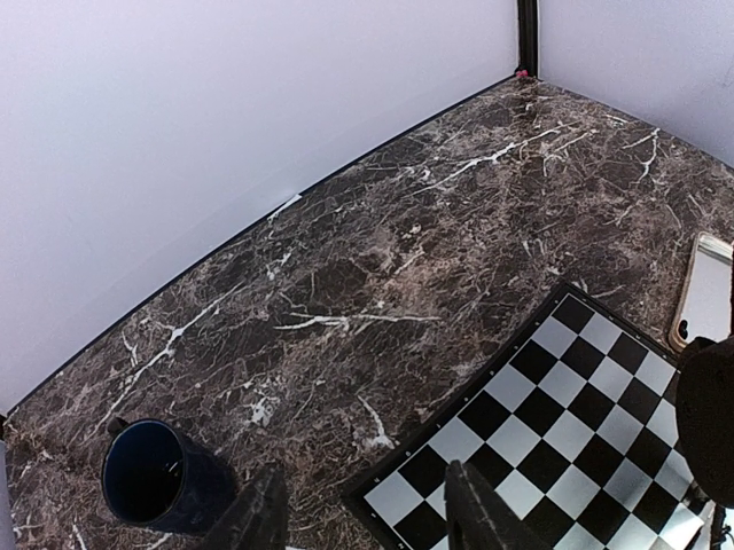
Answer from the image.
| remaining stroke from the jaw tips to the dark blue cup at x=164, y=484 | 0.134 metres |
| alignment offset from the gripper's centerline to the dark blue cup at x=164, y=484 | Left by 0.184 metres; down by 0.214 metres |
